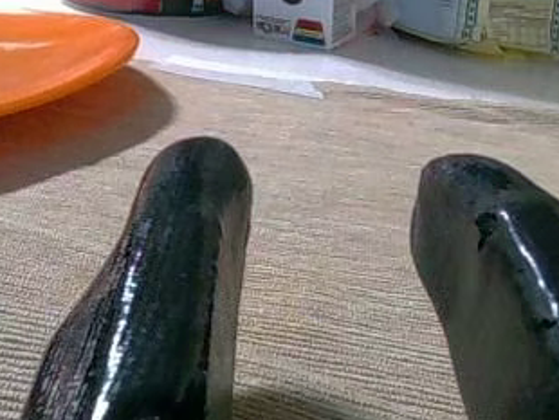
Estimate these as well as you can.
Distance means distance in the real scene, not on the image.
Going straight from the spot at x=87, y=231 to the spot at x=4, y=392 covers 51 mm.
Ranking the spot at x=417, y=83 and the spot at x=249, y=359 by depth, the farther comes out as the spot at x=417, y=83.
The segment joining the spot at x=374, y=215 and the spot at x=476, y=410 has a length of 79 mm.
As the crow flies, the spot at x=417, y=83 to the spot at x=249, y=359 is 222 mm.
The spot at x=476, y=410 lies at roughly 93 mm from the camera.
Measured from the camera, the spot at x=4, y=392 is 101 mm away.
